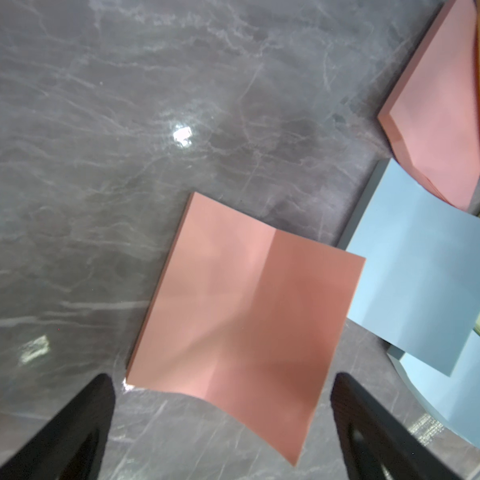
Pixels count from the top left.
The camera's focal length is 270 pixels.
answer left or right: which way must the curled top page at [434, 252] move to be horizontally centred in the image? left
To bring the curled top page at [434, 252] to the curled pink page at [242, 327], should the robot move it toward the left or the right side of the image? left
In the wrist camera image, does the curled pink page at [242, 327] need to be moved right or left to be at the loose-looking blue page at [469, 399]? right
